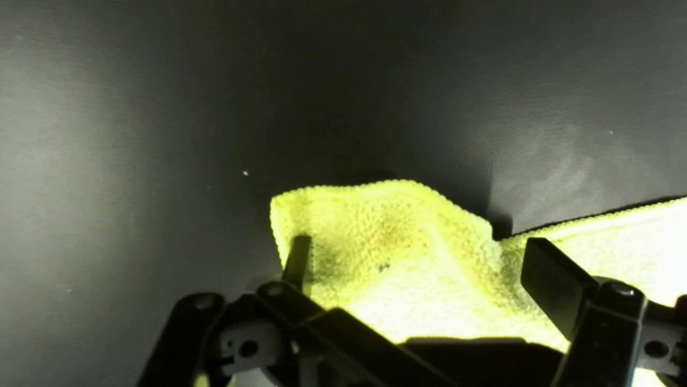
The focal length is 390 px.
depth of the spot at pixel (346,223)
6.1 in
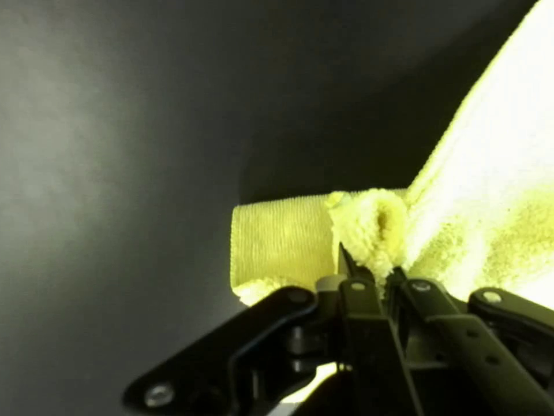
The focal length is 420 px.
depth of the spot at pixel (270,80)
9.1 in
